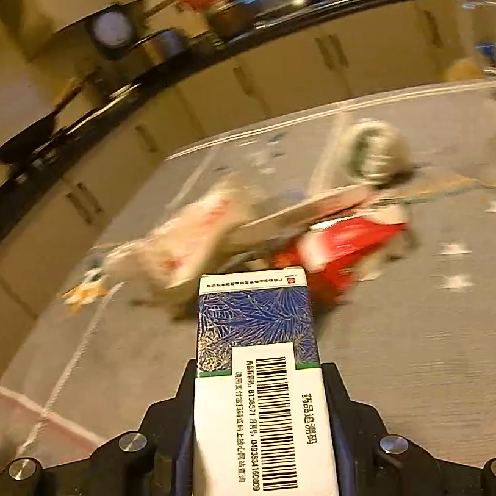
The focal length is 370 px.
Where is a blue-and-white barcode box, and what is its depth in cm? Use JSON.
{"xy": [263, 446], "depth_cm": 8.5}
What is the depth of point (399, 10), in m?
1.003
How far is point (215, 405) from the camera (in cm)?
9.2
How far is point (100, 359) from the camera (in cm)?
31.3
